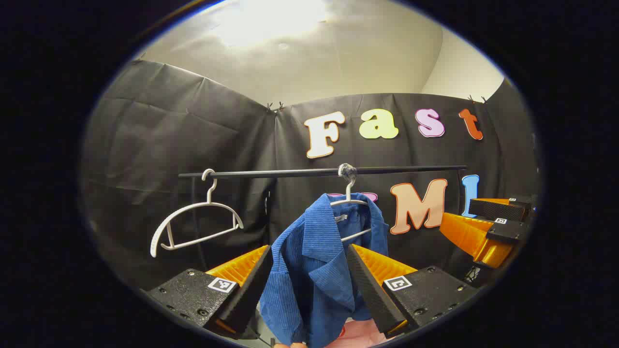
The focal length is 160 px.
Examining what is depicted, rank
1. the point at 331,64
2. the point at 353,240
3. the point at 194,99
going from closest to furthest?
the point at 353,240, the point at 194,99, the point at 331,64

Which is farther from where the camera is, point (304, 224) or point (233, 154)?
point (233, 154)

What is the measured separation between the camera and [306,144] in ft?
3.176

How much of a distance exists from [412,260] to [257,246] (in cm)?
87.3

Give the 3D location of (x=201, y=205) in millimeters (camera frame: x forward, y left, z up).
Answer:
(267, 232, -70)

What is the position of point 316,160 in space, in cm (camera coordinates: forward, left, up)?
(91.0, -3.8, 10.5)

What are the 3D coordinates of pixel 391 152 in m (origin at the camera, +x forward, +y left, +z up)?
(0.716, -0.426, 0.140)

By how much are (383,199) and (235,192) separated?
2.464 ft

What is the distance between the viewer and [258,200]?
85.9cm

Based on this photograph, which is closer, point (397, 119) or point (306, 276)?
point (306, 276)

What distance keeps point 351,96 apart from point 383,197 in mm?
763

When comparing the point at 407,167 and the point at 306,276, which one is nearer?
the point at 306,276

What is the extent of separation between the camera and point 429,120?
2.095ft

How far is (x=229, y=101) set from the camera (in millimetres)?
745

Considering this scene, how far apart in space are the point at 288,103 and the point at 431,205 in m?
1.321

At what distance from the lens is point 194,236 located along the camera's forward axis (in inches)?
17.74

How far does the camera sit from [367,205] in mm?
343

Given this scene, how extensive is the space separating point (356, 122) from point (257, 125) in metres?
0.651

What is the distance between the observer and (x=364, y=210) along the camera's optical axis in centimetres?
34.9

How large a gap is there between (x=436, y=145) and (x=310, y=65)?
170.6cm

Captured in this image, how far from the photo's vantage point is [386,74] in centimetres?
132.5

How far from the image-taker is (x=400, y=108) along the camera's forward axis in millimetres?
726

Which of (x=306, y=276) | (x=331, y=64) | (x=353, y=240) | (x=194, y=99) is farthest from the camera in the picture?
(x=331, y=64)
